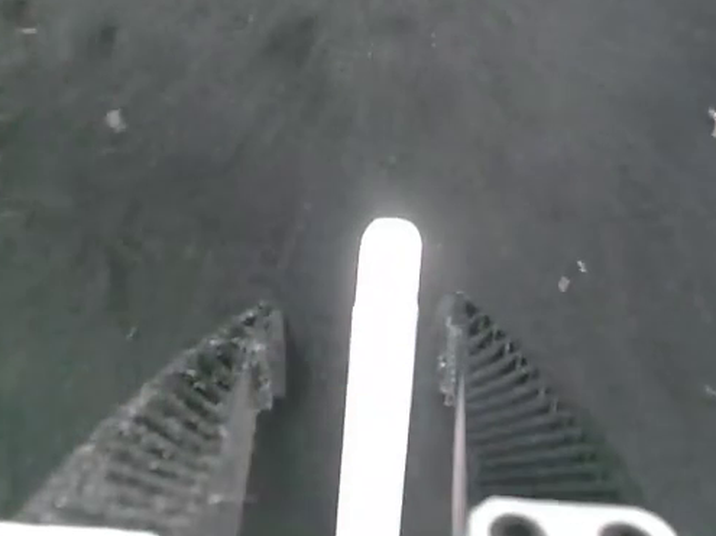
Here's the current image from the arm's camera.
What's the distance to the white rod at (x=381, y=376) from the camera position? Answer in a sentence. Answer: The depth of the white rod at (x=381, y=376) is 5.3 in.
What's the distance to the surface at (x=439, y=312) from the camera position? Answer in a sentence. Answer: The depth of the surface at (x=439, y=312) is 5.2 in.
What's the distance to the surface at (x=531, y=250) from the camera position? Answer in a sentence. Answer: The depth of the surface at (x=531, y=250) is 5.3 in.
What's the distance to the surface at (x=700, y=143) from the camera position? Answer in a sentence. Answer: The depth of the surface at (x=700, y=143) is 5.3 in.
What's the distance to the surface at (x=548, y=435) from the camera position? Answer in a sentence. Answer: The depth of the surface at (x=548, y=435) is 3.8 in.
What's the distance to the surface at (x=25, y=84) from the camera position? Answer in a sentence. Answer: The depth of the surface at (x=25, y=84) is 4.7 in.
